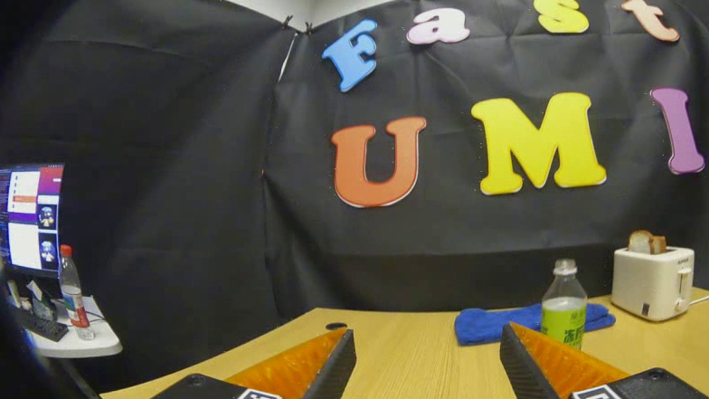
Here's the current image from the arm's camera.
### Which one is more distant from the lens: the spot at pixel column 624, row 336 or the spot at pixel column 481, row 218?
The spot at pixel column 481, row 218 lies farther out.

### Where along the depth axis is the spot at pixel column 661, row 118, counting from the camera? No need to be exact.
I'd estimate 17 inches.

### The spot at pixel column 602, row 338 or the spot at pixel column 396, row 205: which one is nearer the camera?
Should be the spot at pixel column 602, row 338.

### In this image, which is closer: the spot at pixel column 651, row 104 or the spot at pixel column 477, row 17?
Should be the spot at pixel column 651, row 104.

